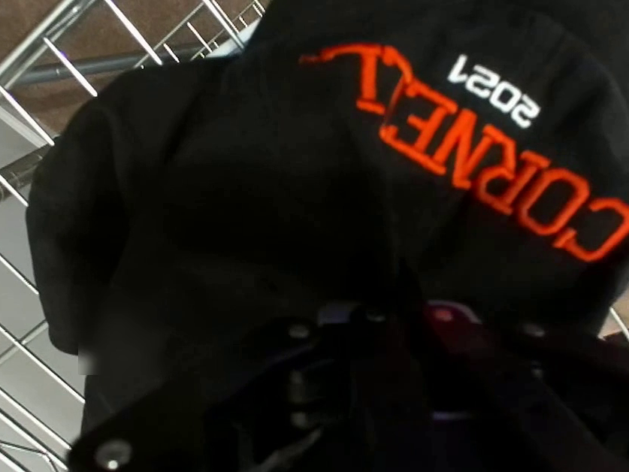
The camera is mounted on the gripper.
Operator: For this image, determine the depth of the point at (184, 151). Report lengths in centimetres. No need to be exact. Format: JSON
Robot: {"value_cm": 18}
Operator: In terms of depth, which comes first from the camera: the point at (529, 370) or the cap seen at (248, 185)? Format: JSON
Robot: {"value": "point at (529, 370)"}
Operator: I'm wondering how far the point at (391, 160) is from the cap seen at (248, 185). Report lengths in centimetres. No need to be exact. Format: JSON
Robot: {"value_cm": 5}
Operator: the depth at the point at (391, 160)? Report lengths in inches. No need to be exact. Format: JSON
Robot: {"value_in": 7}
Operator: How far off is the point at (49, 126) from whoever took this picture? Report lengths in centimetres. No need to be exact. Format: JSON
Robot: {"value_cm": 118}
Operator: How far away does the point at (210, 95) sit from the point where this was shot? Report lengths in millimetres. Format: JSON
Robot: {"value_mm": 182}
